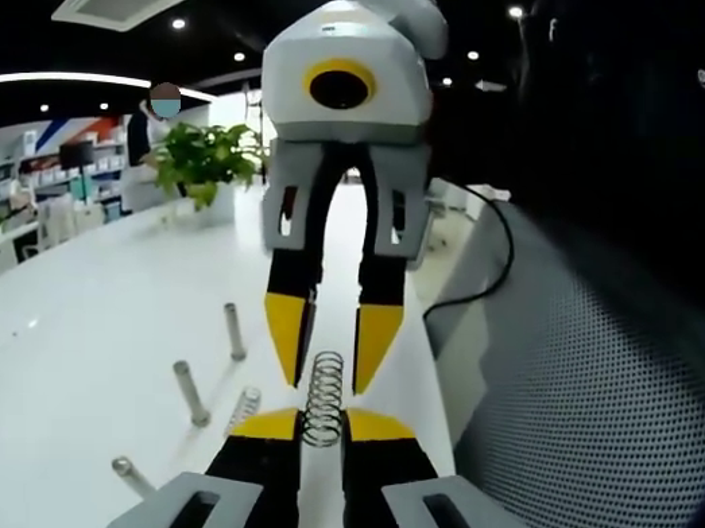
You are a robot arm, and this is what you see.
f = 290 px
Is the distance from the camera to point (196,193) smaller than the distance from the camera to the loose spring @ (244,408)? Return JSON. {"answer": false}
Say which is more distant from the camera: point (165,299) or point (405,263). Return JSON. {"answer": "point (165,299)"}
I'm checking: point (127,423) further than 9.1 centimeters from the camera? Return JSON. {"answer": true}
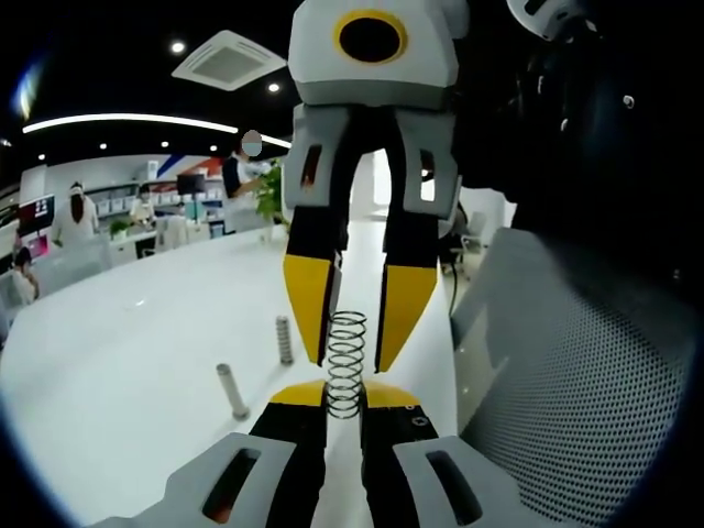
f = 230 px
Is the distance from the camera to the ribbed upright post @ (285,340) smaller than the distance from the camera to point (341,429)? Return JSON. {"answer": false}
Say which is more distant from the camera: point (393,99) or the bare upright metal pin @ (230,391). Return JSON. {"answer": "bare upright metal pin @ (230,391)"}
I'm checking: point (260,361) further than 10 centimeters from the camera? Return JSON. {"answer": true}
